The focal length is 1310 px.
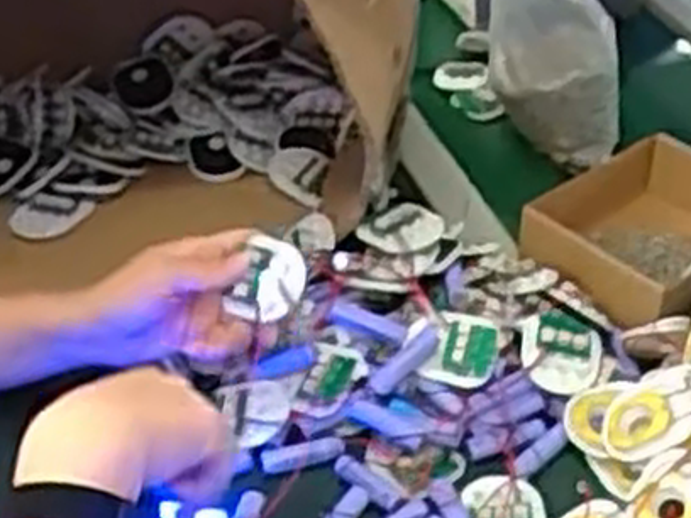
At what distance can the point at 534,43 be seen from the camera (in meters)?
1.100

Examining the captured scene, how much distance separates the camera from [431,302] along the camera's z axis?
88.0 centimetres

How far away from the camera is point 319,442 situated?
0.813 m

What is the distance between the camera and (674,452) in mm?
759

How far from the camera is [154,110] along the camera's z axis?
3.677 ft

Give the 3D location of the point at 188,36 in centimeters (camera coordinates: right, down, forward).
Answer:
(-13.5, -19.6, 117.4)

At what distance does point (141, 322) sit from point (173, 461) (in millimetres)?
180

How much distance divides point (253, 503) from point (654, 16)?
0.888m

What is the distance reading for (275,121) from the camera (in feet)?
3.700

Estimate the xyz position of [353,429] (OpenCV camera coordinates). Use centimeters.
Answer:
(0.6, 10.4, 81.4)

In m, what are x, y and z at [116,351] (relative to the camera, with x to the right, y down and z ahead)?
(-0.138, 0.056, 0.830)

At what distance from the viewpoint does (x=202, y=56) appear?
1158 mm

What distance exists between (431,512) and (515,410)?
9.4 cm

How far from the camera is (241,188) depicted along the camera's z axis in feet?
3.502

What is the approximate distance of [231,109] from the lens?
111.0cm
